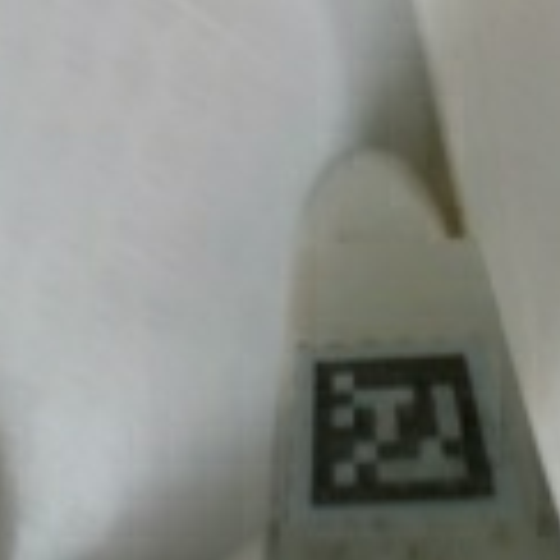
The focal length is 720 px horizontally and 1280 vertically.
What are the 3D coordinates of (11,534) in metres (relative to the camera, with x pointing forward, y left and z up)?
(0.161, 0.057, -0.031)

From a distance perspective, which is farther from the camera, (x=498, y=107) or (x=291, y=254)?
(x=291, y=254)

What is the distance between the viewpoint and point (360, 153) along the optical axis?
0.458 ft

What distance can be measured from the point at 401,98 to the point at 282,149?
0.93 inches

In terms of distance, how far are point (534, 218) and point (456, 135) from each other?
0.015 meters

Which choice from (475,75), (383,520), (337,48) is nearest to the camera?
(383,520)

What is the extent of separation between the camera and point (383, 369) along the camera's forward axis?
3.50 inches

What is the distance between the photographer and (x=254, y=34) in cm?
13.8

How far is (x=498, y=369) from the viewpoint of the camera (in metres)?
0.087

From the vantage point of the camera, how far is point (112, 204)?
5.74 inches

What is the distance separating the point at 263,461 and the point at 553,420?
0.061 metres

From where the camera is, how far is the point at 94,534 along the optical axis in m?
0.160

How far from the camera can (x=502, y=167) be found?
11.3 cm

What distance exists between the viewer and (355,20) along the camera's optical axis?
13.6 cm

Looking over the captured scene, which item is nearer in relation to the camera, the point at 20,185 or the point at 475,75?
the point at 475,75

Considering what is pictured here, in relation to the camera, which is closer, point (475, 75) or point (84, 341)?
point (475, 75)

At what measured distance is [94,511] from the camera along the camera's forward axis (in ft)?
0.522

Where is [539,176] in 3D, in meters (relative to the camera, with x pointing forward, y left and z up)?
(0.113, -0.041, 0.009)

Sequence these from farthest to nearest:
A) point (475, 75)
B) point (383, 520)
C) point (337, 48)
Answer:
point (337, 48), point (475, 75), point (383, 520)

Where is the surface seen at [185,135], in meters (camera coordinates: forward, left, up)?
(0.142, 0.018, 0.015)

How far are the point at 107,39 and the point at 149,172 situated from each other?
0.050 ft

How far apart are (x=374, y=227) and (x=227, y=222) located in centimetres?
3.2
